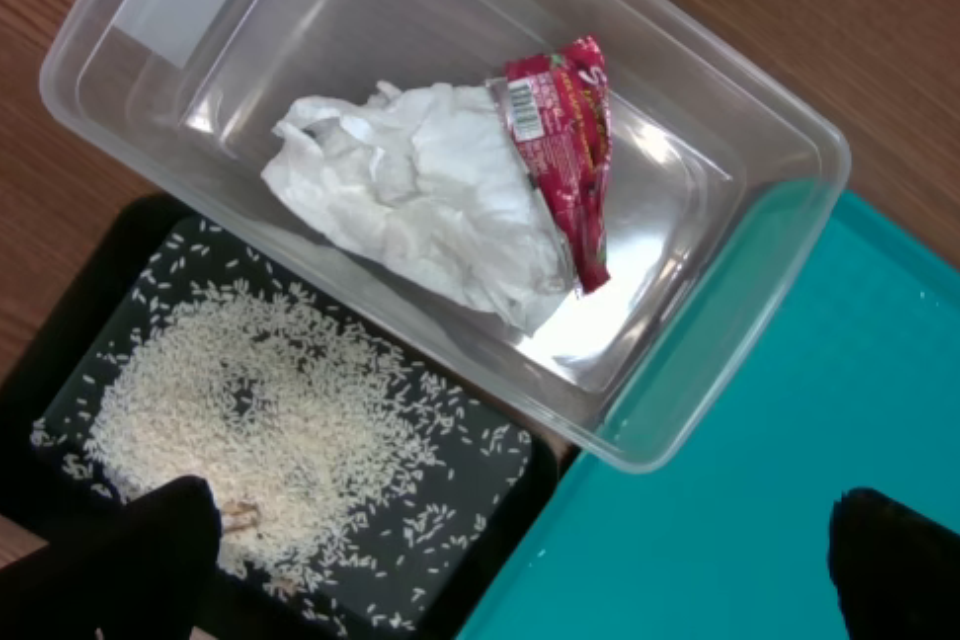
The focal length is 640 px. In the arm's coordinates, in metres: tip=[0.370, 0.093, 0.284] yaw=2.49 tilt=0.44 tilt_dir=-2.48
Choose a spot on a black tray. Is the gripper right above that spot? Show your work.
Black tray: pixel (14, 482)
Where the gripper would land: (470, 326)
Gap right in the picture ≈ -0.254 m
Gap up in the picture ≈ -0.088 m
Picture right, in the arm's axes = (cos(yaw), sin(yaw)) = (cos(2.49), sin(2.49)) = (-0.795, 0.606)
Picture up, in the arm's axes = (-sin(yaw), cos(yaw)) = (-0.606, -0.795)
Move = gap right × picture right + gap up × picture up = -0.254 × (-0.795, 0.606) + (-0.088) × (-0.606, -0.795) = (0.255, -0.084) m
Target = tip + move = (0.370, 0.093) + (0.255, -0.084) = (0.625, 0.009) m
Distance to move = √(0.255² + (-0.084)²) = 0.268 m
Lined up (within 0.02 m)? 0.268 ≥ 0.02, so no
